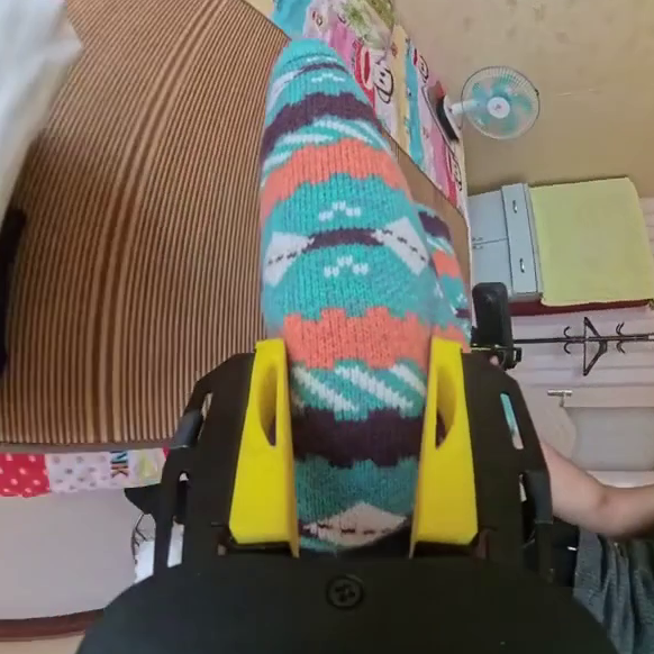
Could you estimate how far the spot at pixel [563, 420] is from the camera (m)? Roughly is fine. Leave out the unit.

1.98

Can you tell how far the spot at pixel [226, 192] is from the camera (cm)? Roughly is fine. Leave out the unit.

43

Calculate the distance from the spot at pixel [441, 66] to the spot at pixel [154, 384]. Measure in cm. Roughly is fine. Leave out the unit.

172

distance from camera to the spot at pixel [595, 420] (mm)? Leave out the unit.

1821

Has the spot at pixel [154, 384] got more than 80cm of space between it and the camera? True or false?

False

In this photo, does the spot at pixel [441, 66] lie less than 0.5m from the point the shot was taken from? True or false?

False

